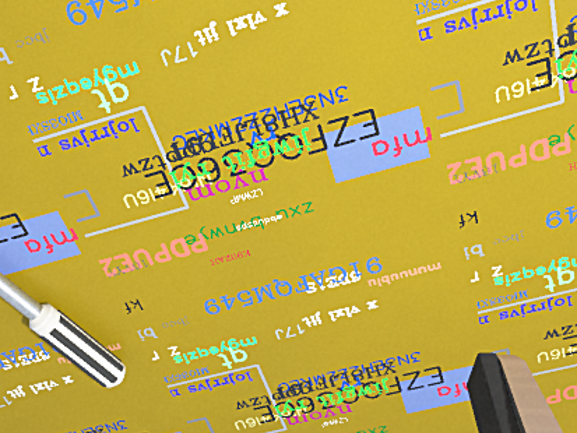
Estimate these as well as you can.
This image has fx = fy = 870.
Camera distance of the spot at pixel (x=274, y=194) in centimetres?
The estimated depth of the spot at pixel (x=274, y=194) from the camera is 41.5 centimeters.

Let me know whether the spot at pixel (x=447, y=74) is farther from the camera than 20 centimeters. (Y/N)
Y

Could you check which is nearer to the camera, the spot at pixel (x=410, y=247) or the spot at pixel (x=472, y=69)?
Checking the spot at pixel (x=410, y=247) against the spot at pixel (x=472, y=69), the one with less depth is the spot at pixel (x=472, y=69).

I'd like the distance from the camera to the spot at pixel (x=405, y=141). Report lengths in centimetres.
The depth of the spot at pixel (x=405, y=141) is 40.3 centimeters.

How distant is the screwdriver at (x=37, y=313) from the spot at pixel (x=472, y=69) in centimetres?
Taking depth into account, the spot at pixel (x=472, y=69) and the screwdriver at (x=37, y=313) are 24.1 centimeters apart.

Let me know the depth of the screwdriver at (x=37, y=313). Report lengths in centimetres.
The depth of the screwdriver at (x=37, y=313) is 43.2 centimeters.

